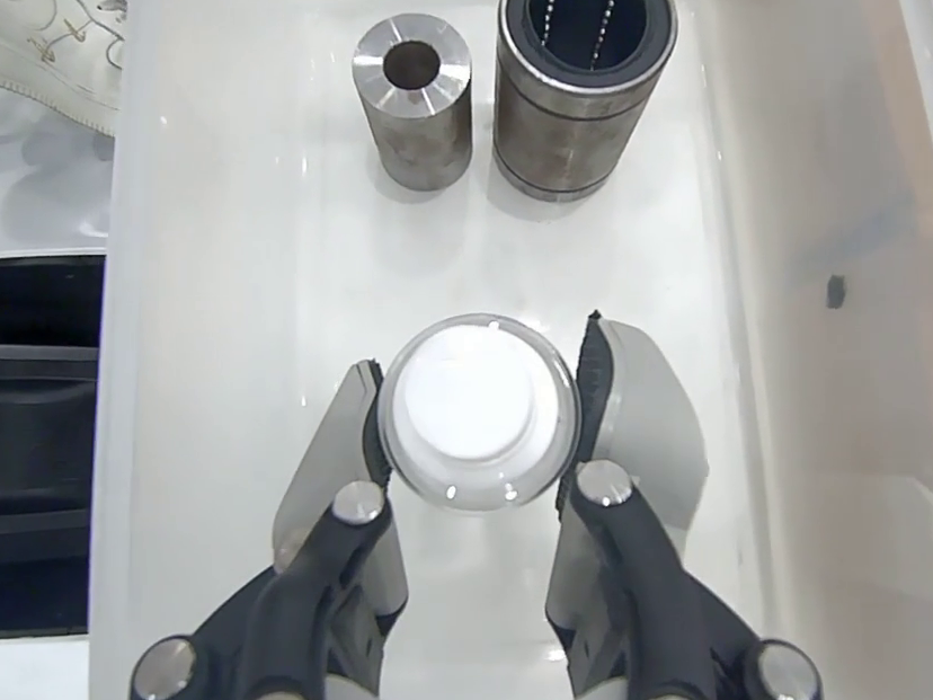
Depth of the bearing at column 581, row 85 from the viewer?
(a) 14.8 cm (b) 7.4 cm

(a)

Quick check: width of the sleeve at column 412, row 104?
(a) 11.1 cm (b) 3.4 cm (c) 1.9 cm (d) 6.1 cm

(b)

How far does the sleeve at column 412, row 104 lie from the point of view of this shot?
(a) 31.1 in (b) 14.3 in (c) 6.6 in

(c)

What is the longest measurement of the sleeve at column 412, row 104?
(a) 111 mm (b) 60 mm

(b)

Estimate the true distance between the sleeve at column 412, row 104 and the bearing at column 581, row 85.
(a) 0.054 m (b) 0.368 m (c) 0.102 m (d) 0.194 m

(a)

